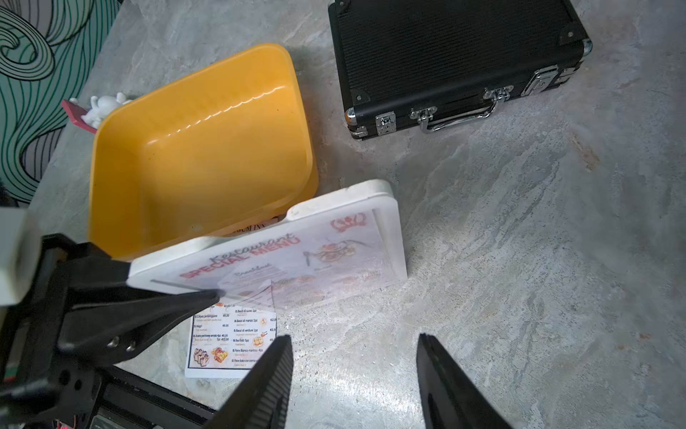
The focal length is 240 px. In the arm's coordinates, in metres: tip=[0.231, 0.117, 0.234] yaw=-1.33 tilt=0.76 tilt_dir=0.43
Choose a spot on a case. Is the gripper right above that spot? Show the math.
Case: pixel (434, 60)
Where the gripper would land: (381, 306)
Offset right in the picture: about 0.082 m
Offset up in the picture: about 0.286 m
Picture right, in the arm's axes = (cos(yaw), sin(yaw)) = (cos(-1.33), sin(-1.33)) = (0.238, -0.971)
Picture up, in the arm's axes = (-sin(yaw), cos(yaw)) = (0.971, 0.238)
Move = offset right * picture right + offset up * picture up = 0.082 * (0.238, -0.971) + 0.286 * (0.971, 0.238) = (0.297, -0.012) m
Target = tip + move = (0.231, 0.117) + (0.297, -0.012) = (0.528, 0.105) m
Distance to move = sqrt(0.297^2 + (-0.012)^2) = 0.297 m
Lined up (within 0.02 m)? 0.297 >= 0.02, so no
